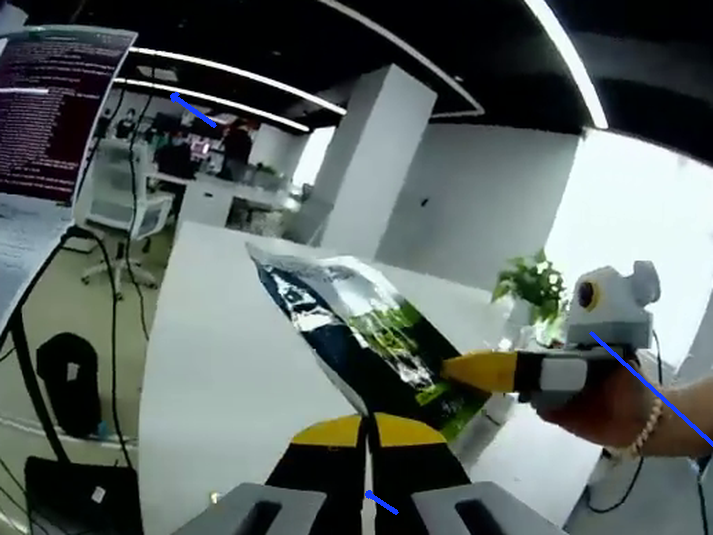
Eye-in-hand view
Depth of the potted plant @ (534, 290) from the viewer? 44.2in
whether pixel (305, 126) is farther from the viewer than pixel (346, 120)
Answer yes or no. Yes
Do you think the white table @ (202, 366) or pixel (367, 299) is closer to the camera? Pixel (367, 299)
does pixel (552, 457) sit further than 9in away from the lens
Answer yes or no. Yes
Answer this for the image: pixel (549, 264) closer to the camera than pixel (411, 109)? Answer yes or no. Yes
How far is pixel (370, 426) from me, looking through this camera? 3.9in
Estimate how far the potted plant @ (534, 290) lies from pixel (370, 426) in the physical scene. 50.8in
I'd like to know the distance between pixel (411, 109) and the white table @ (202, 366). 132.0in
